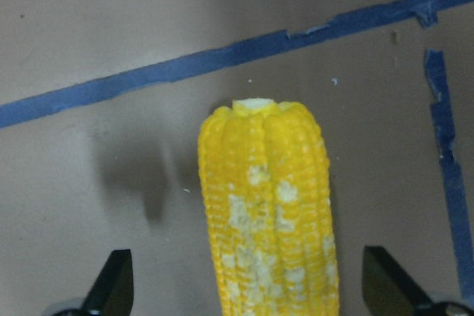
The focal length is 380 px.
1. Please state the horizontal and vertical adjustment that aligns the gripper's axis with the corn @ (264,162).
Approximately 0.5 cm right and 4.6 cm up.
